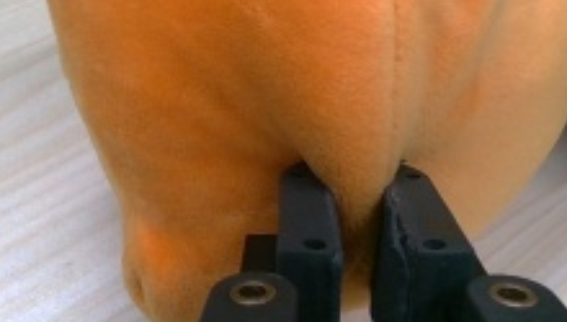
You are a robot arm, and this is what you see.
Prompt: Depth of the orange plush toy at [323, 37] from the viewer in millimetres?
Response: 97 millimetres

Prompt: How big is the depth gap between the spot at [215, 1] and the spot at [470, 320] in millimetres?
Response: 32 millimetres

Prompt: What's the z-distance of the spot at [50, 274] from the camera in millimetres?
Response: 154 millimetres

Prompt: does the spot at [279, 186] sit further than 43 millimetres away from the lens
Response: Yes

